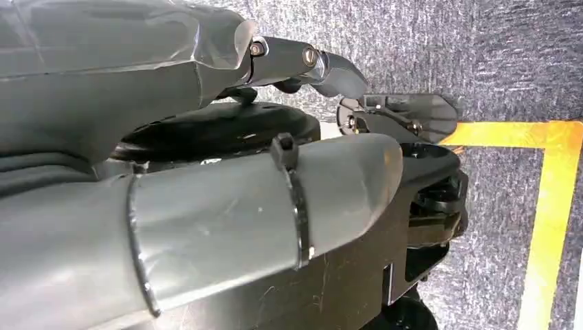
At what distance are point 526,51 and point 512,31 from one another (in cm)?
2.9

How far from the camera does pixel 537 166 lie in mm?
383

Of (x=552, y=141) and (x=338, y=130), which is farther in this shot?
(x=338, y=130)

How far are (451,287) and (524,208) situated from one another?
0.581ft

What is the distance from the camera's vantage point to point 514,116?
1.254ft

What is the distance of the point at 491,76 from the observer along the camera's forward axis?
382 millimetres

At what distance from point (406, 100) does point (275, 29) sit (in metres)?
0.245

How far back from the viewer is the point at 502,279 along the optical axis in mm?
447

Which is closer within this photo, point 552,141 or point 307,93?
point 552,141

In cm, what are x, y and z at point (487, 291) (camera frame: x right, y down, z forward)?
(29.8, 19.3, 46.3)

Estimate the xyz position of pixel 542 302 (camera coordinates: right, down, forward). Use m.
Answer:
(0.356, 0.194, 0.429)

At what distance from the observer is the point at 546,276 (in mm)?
415

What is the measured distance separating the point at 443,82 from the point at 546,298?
13.58 inches

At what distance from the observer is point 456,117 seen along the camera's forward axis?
40.9cm

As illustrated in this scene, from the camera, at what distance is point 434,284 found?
50.3 centimetres

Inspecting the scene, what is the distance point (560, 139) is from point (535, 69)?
9.1cm

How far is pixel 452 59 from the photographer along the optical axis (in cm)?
39.7

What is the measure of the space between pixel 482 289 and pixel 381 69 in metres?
0.380

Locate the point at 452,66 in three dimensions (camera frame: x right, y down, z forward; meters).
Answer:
(0.207, -0.141, 0.399)

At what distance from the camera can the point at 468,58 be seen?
387 millimetres
